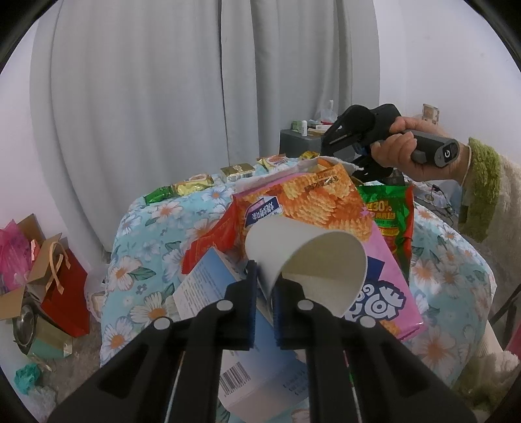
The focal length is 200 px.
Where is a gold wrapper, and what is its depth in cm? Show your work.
Location: (203, 181)
Opposite edges: (176, 191), (211, 177)
Span in pixels = sqrt((211 - 176)^2 + (191 - 177)^2) = 38 px
Real span: about 8.6 cm
Depth = focal length * real span / span in pixels = 200 * 8.6 / 38 = 45.3 cm
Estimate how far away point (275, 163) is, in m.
0.515
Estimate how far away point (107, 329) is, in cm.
16.4
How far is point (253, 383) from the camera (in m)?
0.099
